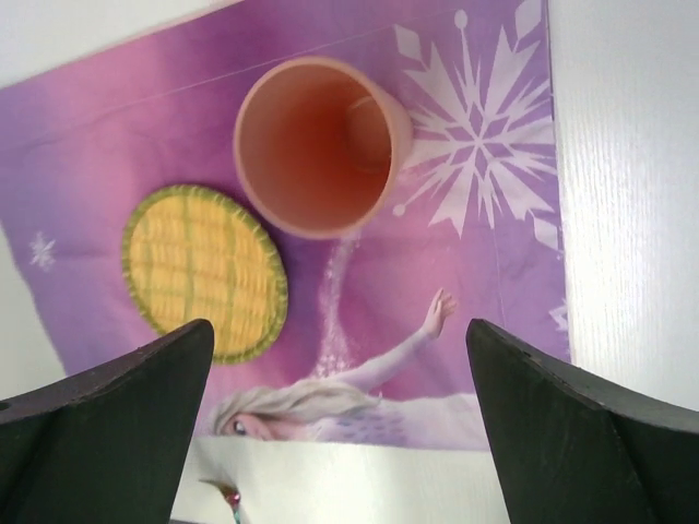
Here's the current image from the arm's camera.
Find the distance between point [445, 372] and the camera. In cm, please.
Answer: 37.4 centimeters
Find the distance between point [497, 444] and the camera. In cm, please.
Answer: 12.1 centimeters
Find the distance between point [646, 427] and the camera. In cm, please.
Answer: 6.2 centimeters
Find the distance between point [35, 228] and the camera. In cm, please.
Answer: 46.5 centimeters
